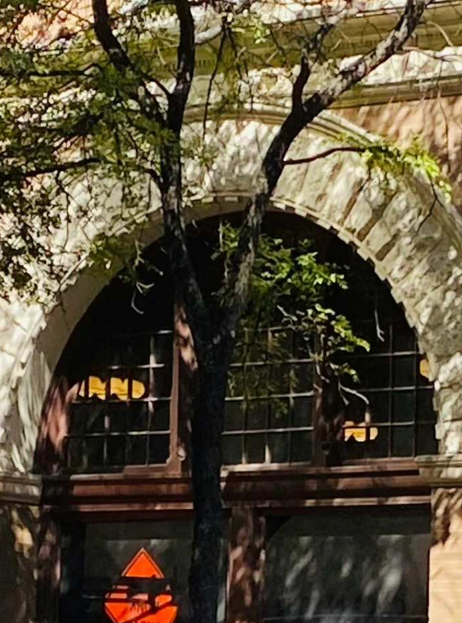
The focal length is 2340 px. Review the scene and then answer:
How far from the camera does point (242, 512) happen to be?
1853 cm

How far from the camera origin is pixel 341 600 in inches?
712

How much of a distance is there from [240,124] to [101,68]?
3.73 m

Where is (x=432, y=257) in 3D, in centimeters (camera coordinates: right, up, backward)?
(150, 40, -1757)

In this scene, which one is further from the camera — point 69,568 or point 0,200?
point 69,568

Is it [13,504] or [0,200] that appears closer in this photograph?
[0,200]

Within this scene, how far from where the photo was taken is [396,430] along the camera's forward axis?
59.3 feet

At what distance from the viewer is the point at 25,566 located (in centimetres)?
1953

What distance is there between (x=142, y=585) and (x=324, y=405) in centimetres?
229

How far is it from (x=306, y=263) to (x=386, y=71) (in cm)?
231

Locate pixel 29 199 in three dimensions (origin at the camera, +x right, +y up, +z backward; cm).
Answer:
(-146, 81, -1693)

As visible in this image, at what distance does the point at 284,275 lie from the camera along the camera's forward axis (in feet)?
52.8

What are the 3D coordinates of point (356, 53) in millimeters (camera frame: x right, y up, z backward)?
(949, 1953, -17915)

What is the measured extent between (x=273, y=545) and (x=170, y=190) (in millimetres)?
4572

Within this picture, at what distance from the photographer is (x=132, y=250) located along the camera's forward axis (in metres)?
18.7

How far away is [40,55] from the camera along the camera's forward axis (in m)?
15.7

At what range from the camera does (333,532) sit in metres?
18.3

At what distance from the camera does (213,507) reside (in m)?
14.7

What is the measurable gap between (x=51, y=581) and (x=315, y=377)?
10.2 feet

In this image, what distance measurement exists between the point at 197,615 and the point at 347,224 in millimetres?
4472
